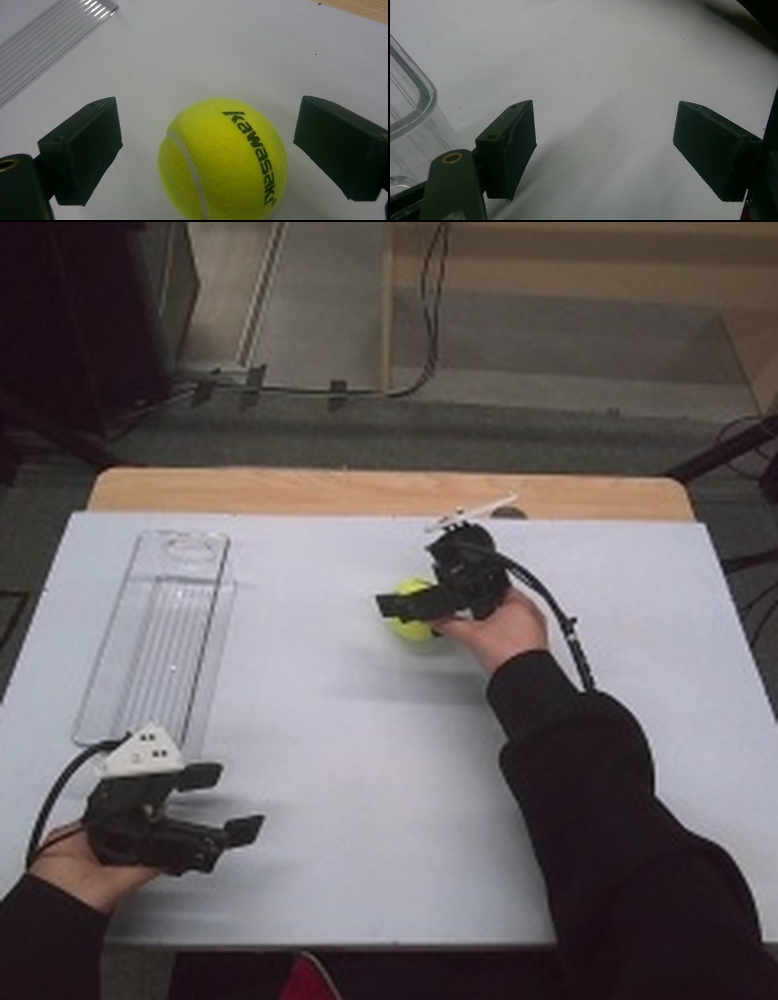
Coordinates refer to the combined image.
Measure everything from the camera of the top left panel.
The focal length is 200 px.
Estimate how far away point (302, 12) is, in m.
0.18
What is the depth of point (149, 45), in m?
0.20
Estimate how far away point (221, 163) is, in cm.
7.8
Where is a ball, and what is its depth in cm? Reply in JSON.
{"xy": [222, 159], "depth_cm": 7.8}
